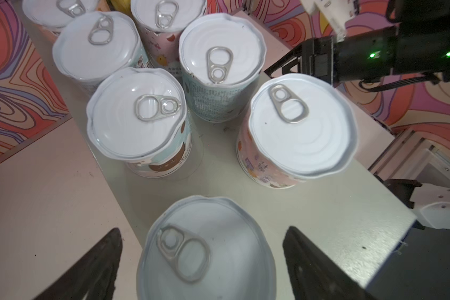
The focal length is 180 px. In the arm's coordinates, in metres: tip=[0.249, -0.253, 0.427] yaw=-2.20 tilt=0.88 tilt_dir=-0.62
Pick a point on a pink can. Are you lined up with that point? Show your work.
Pink can: at (167, 4)
Where the gripper would land if it went straight down: (200, 239)
Offset right in the picture ≈ -0.031 m
Offset up in the picture ≈ 0.191 m
Picture right, in the arm's axes = (cos(yaw), sin(yaw)) = (cos(-2.20), sin(-2.20)) = (-0.589, -0.808)
Picture up, in the arm's axes = (-sin(yaw), cos(yaw)) = (0.808, -0.589)
Move = offset right · picture right + offset up · picture up = -0.031 · (-0.589, -0.808) + 0.191 · (0.808, -0.589) = (0.173, -0.087) m
Goal = tip + move = (0.249, -0.253) + (0.173, -0.087) = (0.422, -0.340) m
Distance to move = √(0.173² + (-0.087)²) = 0.194 m
Lined up (within 0.02 m)? 0.194 ≥ 0.02, so no
